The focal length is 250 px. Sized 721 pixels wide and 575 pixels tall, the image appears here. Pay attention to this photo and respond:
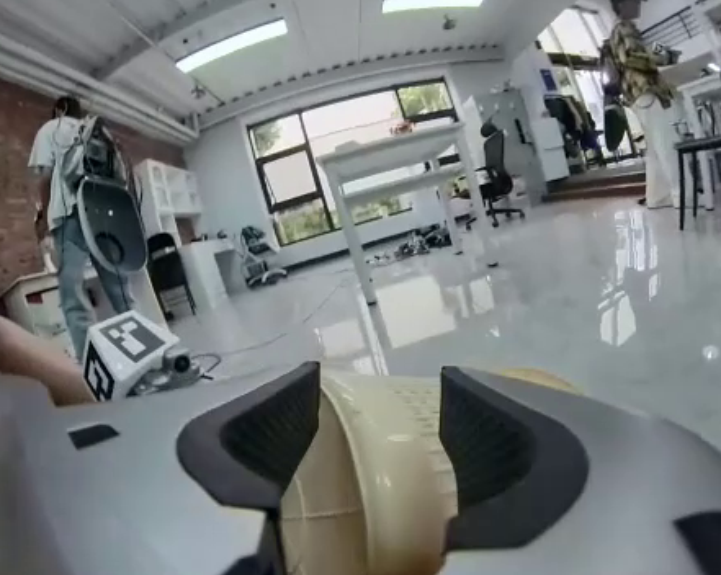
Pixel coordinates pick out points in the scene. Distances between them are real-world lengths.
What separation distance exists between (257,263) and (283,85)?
280.3 centimetres

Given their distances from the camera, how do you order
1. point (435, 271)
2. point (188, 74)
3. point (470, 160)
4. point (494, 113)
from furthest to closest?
point (494, 113)
point (188, 74)
point (435, 271)
point (470, 160)

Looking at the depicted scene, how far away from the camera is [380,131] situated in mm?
3609

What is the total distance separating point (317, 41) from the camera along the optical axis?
2.27m

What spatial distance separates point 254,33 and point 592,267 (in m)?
3.19

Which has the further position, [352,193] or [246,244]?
[246,244]

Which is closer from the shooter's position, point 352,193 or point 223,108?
point 352,193

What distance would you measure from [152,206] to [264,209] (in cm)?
168.8

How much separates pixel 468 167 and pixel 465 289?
0.64 metres

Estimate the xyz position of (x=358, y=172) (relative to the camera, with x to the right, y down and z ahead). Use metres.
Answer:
(-0.017, -0.697, 1.399)

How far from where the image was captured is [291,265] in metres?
3.90

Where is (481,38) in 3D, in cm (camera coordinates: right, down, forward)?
(194.4, -403.3, 253.5)

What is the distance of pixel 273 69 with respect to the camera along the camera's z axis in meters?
2.63

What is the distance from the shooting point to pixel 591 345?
461mm

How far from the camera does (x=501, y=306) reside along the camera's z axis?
0.82 m

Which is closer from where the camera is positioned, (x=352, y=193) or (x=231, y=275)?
(x=352, y=193)

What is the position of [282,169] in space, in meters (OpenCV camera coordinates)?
(-1.353, -1.954, 3.789)

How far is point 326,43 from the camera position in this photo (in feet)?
7.67

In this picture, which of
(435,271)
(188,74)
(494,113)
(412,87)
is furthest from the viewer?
(412,87)

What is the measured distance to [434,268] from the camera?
5.250ft

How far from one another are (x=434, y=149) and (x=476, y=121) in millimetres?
2713

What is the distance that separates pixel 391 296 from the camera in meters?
1.33

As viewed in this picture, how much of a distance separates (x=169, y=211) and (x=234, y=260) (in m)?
1.13
